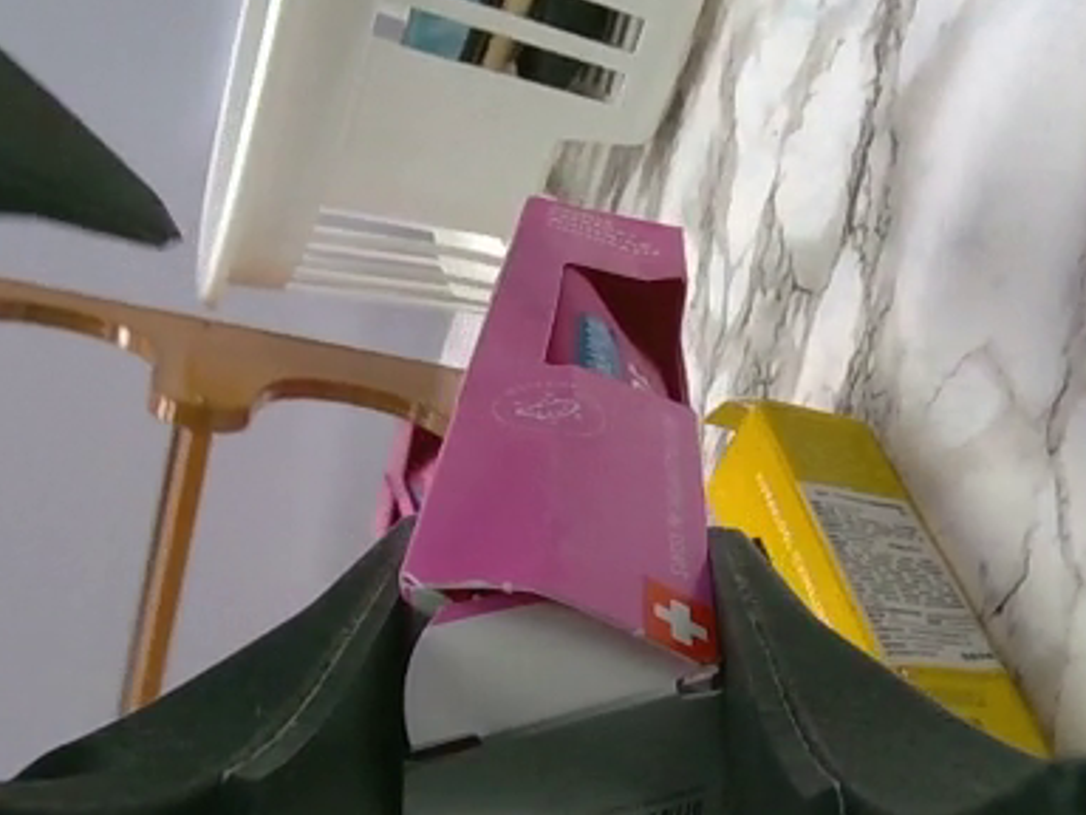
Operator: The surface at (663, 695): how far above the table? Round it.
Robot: Its height is 13 centimeters.
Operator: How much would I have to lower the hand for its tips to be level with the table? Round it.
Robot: I'd estimate 12 centimeters.
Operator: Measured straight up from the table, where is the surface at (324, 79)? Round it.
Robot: Its height is 14 centimeters.
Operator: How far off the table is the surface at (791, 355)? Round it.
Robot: It's 0 centimeters up.
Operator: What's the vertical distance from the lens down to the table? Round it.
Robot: It's 18 centimeters up.
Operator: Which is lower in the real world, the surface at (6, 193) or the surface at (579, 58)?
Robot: The surface at (579, 58) is lower.
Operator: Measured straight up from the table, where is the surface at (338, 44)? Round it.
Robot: Its height is 14 centimeters.
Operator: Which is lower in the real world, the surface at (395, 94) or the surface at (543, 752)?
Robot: The surface at (395, 94) is lower.
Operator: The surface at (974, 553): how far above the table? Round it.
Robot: Its height is 0 centimeters.
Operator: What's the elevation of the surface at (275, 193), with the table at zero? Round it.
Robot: It's 15 centimeters up.
